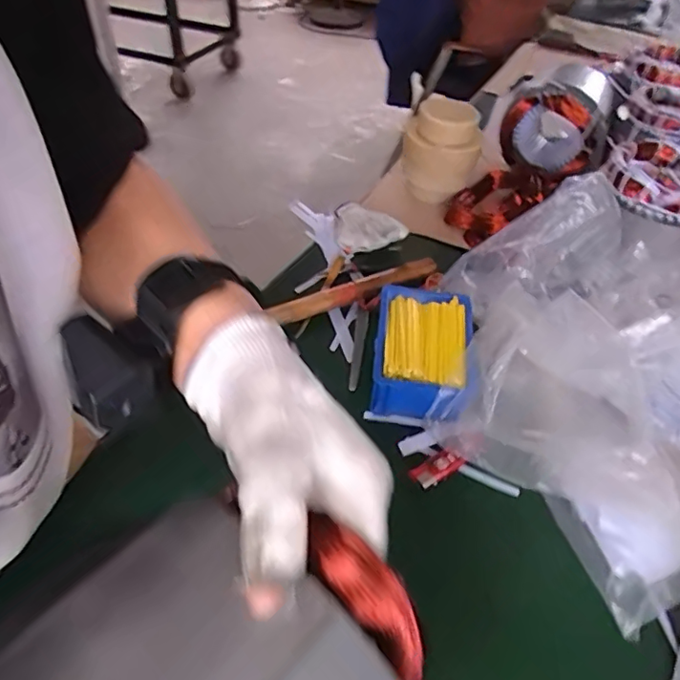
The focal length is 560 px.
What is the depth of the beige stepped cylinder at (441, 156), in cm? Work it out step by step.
Endpoints: (437, 94), (437, 204)
Real size: about 15.9 cm
Apparent size = 204 - 94 = 110 px
Distance from the camera = focal length * real size / apparent size = 560 * 15.9 / 110 = 80.9 cm
